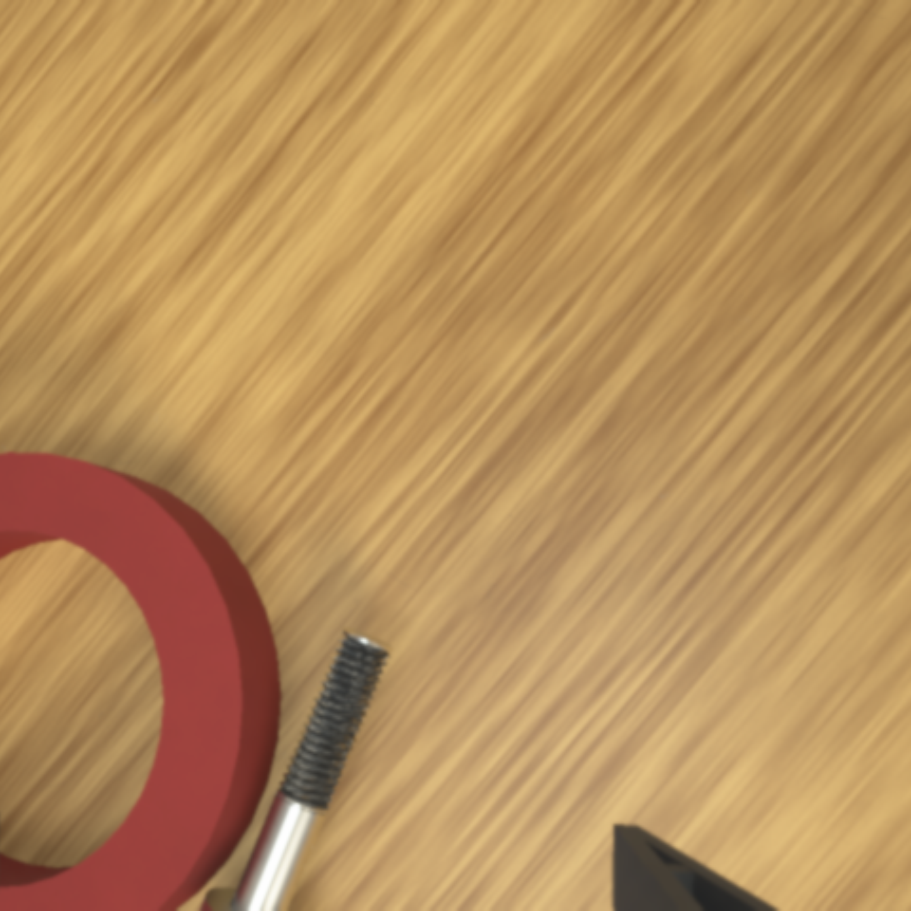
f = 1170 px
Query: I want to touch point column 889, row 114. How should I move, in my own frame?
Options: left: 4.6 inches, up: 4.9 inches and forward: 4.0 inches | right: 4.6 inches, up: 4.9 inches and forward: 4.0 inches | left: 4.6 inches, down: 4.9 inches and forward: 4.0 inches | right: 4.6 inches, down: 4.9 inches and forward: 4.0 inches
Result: right: 4.6 inches, up: 4.9 inches and forward: 4.0 inches
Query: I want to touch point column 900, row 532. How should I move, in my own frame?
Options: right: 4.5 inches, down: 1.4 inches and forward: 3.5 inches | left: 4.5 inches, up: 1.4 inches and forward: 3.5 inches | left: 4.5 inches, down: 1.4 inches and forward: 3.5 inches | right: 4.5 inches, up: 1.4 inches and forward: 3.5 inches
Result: right: 4.5 inches, up: 1.4 inches and forward: 3.5 inches
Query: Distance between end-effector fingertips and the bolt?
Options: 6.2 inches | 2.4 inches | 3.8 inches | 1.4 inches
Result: 3.8 inches
